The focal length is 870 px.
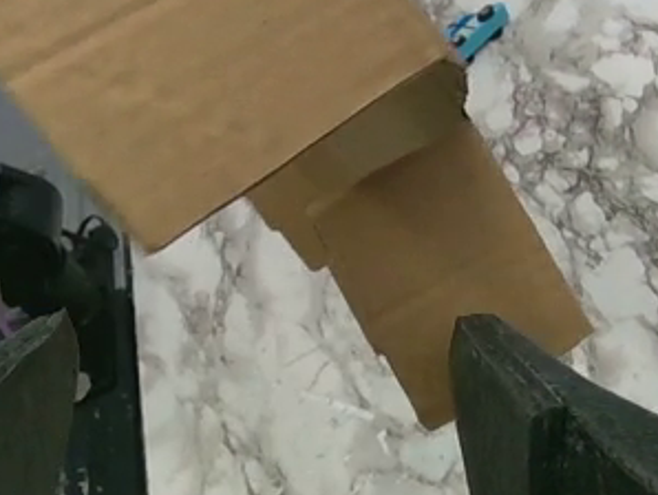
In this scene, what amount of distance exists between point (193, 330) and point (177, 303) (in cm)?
3.8

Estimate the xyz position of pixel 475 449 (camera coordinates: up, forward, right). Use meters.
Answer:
(-0.030, 0.132, 0.022)

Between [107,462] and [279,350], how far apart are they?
0.512ft

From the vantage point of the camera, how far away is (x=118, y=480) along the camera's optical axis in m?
0.642

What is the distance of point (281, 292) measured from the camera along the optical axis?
69.7cm

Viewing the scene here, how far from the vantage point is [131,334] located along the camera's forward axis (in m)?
0.737

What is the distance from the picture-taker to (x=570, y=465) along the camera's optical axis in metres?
0.089

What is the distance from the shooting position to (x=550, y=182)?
65.6cm

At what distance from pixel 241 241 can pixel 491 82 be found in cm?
25.5

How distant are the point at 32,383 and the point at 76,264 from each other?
0.644 metres

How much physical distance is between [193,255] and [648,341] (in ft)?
1.285

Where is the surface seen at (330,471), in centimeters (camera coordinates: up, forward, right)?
(-14.7, 57.7, 0.0)

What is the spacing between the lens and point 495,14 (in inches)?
30.63

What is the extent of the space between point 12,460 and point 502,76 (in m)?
0.692

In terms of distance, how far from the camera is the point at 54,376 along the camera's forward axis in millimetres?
131

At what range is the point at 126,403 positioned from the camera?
0.689 metres

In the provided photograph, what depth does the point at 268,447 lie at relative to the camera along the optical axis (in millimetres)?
608

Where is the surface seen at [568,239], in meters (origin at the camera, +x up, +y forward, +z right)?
(0.006, 0.615, 0.168)
